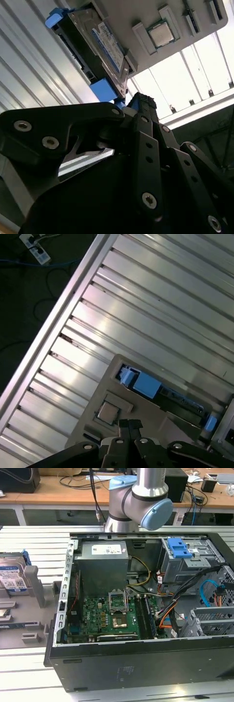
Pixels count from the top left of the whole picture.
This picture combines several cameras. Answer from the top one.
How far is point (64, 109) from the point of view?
0.095 metres

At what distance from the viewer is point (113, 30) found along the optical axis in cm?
31.9

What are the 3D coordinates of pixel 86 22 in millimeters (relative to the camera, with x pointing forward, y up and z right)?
(213, 104, -34)

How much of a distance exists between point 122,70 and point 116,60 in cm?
1.6

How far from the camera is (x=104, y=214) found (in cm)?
6.1

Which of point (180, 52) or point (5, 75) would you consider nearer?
point (180, 52)

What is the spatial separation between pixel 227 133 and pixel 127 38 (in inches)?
51.33

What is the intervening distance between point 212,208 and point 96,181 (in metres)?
0.044

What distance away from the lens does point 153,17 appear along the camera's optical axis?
30.2cm

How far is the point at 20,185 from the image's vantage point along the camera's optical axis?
0.228 feet

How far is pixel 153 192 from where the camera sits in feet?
0.218

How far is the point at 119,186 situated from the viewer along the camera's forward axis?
2.88 inches

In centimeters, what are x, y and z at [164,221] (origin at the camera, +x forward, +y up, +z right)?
(6.3, -3.5, 1.6)

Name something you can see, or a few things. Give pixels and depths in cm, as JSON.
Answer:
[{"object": "disk", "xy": [99, 46], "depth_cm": 21.9}]

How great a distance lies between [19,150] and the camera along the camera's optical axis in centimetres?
7.0

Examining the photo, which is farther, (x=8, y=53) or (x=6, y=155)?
(x=8, y=53)

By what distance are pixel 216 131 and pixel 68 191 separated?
1.474 meters

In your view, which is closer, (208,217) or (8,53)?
(208,217)
